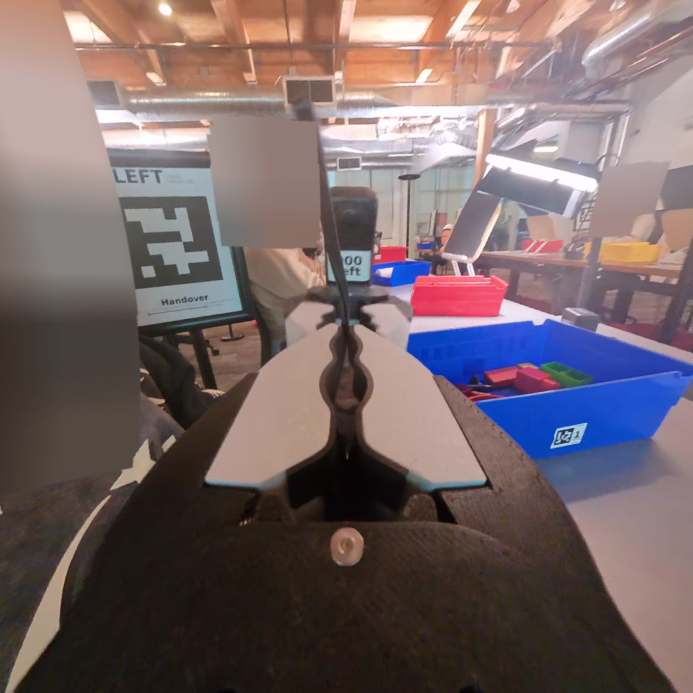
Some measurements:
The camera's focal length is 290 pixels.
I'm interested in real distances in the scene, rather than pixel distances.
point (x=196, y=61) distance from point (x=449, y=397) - 5.8 m
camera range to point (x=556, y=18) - 3.3 m
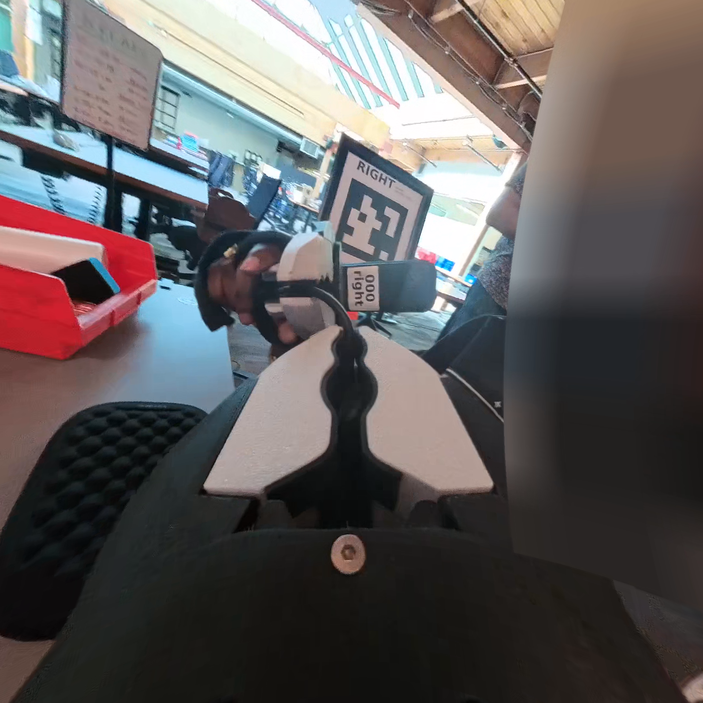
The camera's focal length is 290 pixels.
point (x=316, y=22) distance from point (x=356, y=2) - 2.5 m
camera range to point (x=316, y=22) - 4.4 m
